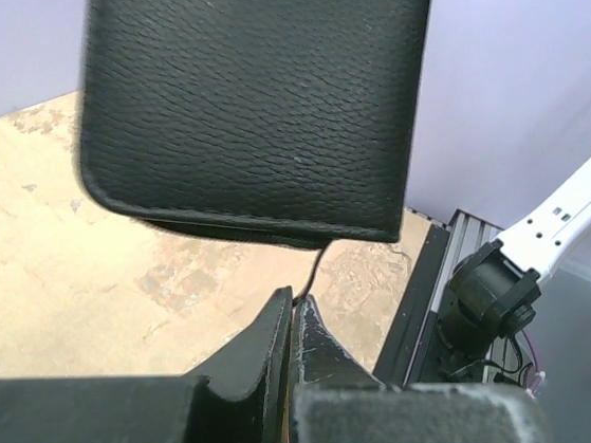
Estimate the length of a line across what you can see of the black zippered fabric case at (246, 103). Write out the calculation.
True span ~ 9.9 cm
Opposite edges: (84, 92), (413, 115)
Span in pixels = sqrt((413 - 84)**2 + (115 - 92)**2) = 330 px
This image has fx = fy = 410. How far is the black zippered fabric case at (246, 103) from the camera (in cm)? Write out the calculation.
Depth = focal length * true span / span in pixels = 410 * 9.9 / 330 = 12.3 cm
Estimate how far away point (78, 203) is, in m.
0.563
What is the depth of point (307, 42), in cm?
12.0
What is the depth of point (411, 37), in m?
0.124
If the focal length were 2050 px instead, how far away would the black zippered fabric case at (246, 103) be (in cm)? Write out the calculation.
Depth = focal length * true span / span in pixels = 2050 * 9.9 / 330 = 61.5 cm
